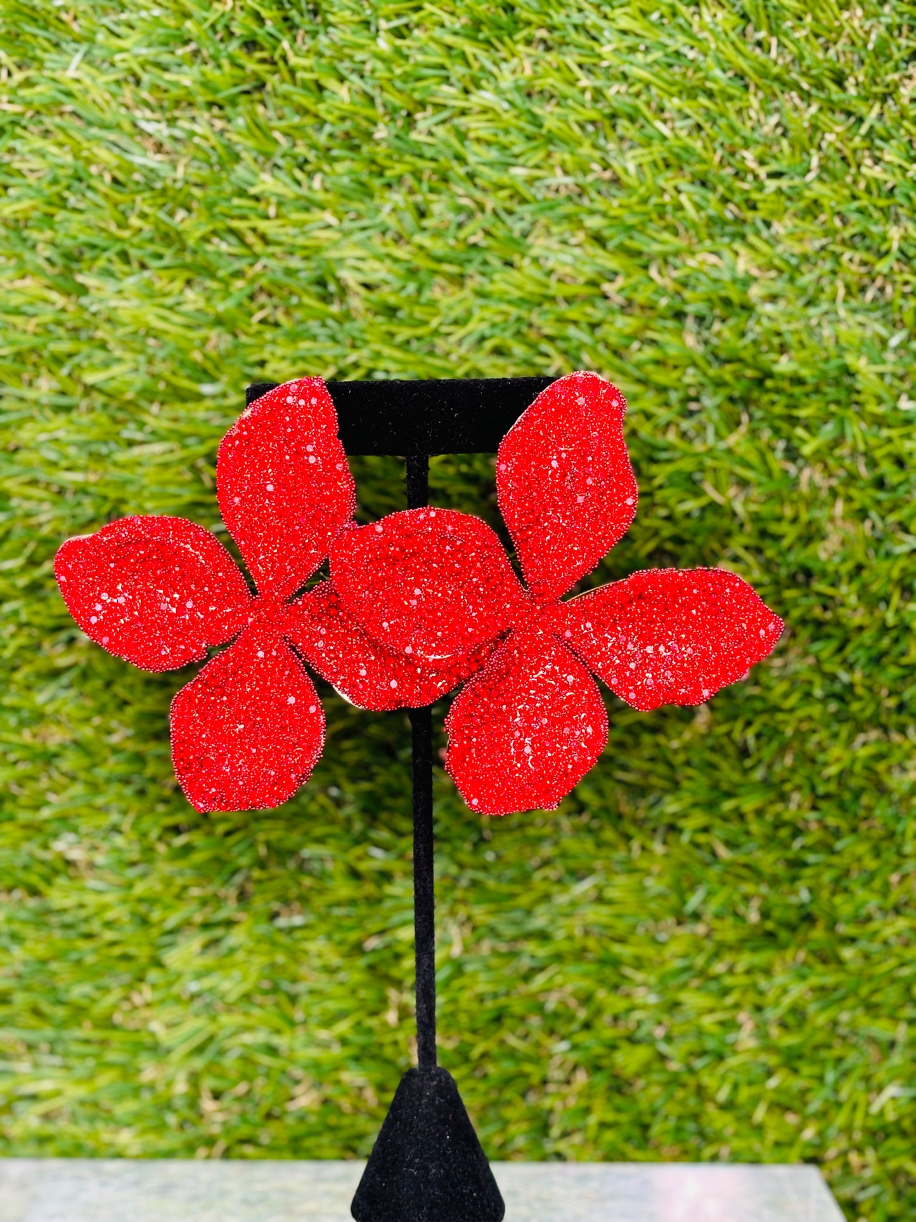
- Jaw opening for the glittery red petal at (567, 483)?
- About 0.022 m
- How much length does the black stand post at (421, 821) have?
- About 0.101 m
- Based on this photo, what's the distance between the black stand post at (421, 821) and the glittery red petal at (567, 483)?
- About 0.061 m
